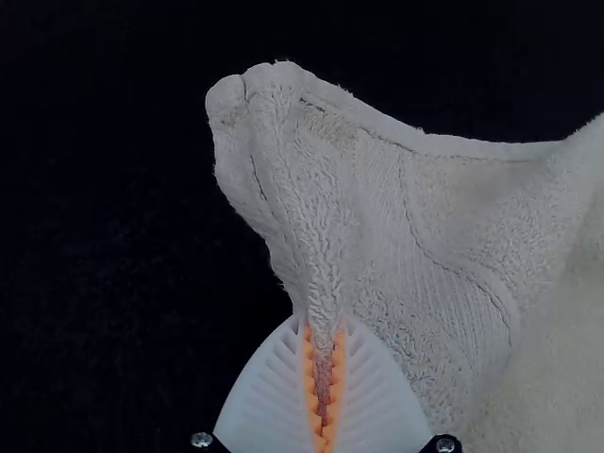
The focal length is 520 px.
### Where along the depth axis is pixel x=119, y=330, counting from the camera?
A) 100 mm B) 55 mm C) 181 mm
C

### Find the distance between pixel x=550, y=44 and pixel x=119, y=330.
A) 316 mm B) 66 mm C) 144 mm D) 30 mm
A

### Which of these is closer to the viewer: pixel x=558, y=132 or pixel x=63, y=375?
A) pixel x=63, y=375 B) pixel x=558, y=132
A

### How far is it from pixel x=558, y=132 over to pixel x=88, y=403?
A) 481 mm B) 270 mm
B

